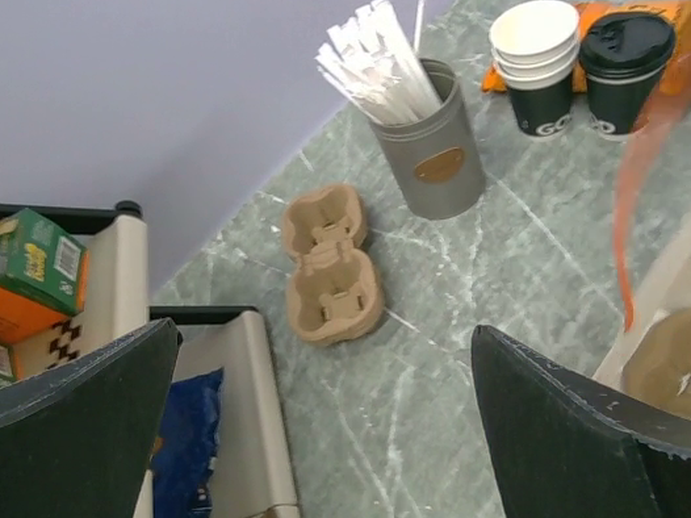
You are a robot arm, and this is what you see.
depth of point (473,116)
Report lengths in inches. 27.9
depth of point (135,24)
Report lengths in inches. 23.5
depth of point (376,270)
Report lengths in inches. 22.4
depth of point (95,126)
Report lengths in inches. 24.4
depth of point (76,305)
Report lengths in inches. 16.7
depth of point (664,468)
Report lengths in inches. 2.3
